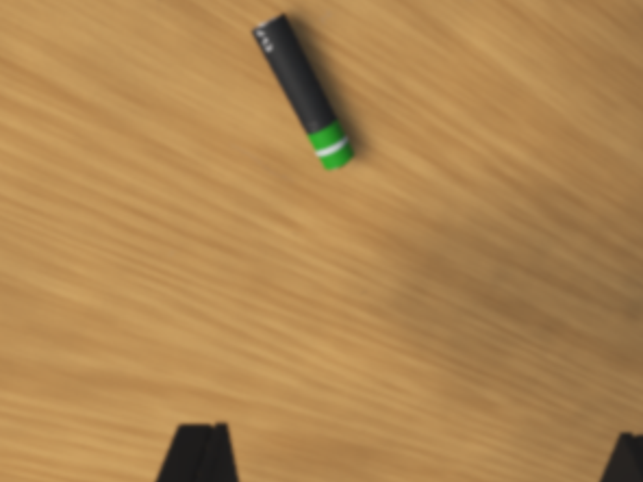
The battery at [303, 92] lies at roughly fourteen centimetres from the camera.
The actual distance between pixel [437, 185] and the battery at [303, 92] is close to six centimetres.
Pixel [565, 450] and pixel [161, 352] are nineteen centimetres apart.
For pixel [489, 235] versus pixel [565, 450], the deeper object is pixel [565, 450].
